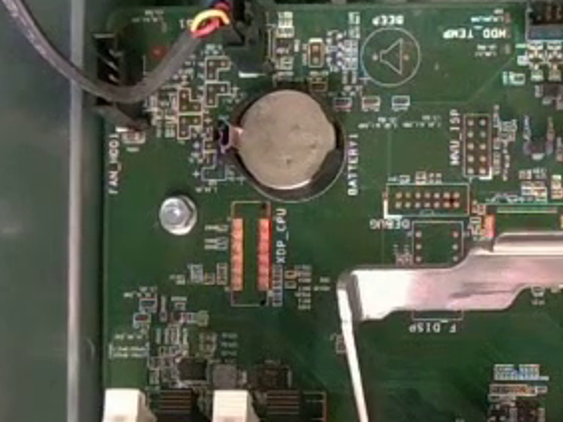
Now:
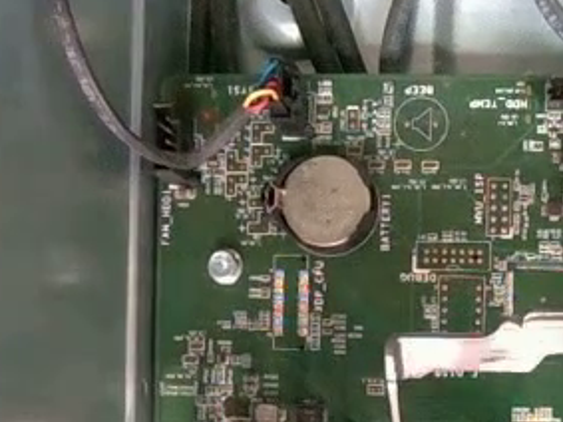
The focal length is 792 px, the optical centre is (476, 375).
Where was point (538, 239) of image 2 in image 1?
[520, 180]
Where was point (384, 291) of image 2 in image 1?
[353, 239]
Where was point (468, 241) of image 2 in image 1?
[443, 184]
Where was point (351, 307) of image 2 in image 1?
[316, 257]
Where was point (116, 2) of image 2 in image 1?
out of view
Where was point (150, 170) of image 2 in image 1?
[92, 107]
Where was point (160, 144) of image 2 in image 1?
[101, 77]
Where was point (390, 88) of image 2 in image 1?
[357, 18]
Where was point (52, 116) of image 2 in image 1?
out of view
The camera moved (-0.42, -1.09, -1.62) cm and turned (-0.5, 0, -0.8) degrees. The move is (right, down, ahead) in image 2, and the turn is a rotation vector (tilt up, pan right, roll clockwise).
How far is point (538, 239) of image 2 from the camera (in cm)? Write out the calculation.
Match in image 1: (520, 180)
Lens distortion: small
Corrected for the turn = (520, 180) rotated by (0.5, 0, 0.8) degrees = (523, 173)
Shift in y = 173 - 239 = -66 px
Pixels from centre = 173 - 375 = -202 px
Depth = (focal length * move down - pixels from centre * move ahead) / shift = (792 * (-1.09) - (-202) * (-1.62)) / (-66) = (-863.28 - 327.24) / (-66) = -1190.52 / (-66) = 18.0 cm
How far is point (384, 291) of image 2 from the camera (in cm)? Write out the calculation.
Match in image 1: (353, 239)
Lens distortion: small
Corrected for the turn = (353, 239) rotated by (0.5, 0, 0.8) degrees = (355, 230)
Shift in y = 230 - 291 = -61 px
Pixels from centre = 230 - 375 = -145 px
Depth = (focal length * move down - pixels from centre * move ahead) / shift = (792 * (-1.09) - (-145) * (-1.62)) / (-61) = (-863.28 - 234.9) / (-61) = -1098.18 / (-61) = 18.0 cm
